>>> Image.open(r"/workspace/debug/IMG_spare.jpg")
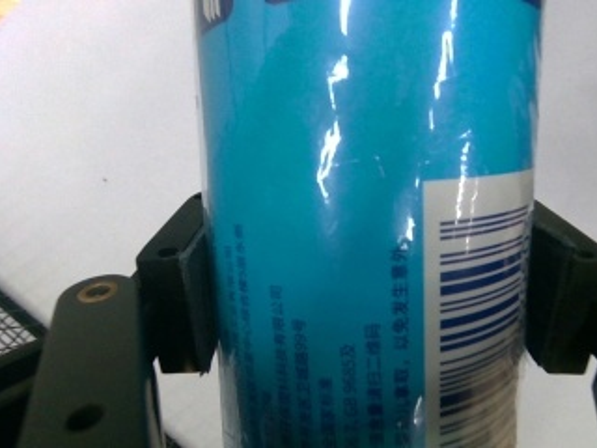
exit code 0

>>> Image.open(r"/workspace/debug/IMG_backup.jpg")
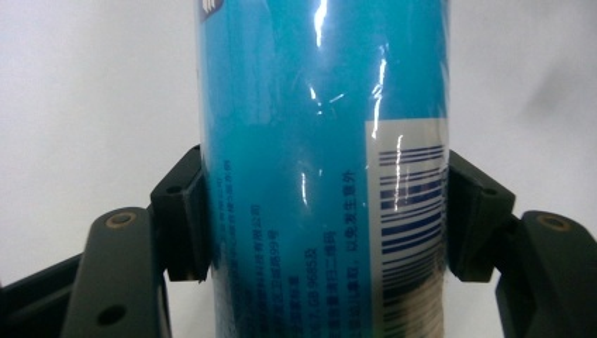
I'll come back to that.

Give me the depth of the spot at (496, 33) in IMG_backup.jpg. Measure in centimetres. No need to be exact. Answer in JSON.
{"value_cm": 16}
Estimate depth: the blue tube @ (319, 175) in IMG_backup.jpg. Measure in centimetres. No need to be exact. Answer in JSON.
{"value_cm": 6}
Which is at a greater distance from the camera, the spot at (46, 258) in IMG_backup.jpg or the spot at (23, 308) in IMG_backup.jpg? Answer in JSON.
{"value": "spot at (46, 258) in IMG_backup.jpg"}
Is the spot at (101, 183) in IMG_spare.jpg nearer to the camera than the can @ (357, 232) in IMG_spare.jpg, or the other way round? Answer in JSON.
{"value": "can @ (357, 232) in IMG_spare.jpg"}
